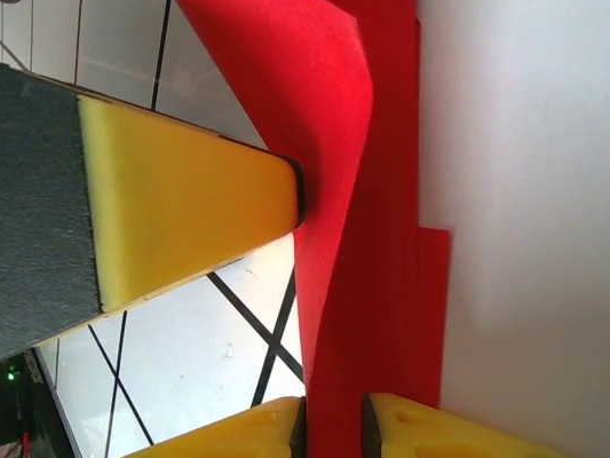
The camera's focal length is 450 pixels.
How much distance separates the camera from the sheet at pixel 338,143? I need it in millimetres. 93 mm.
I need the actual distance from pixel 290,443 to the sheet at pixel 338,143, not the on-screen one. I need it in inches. 2.2 in.
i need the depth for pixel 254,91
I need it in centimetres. 11.3 cm.
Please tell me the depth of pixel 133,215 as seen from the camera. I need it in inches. 3.0 in.
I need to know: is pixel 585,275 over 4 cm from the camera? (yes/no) Yes.
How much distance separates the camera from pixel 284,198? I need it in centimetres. 9.2 cm.
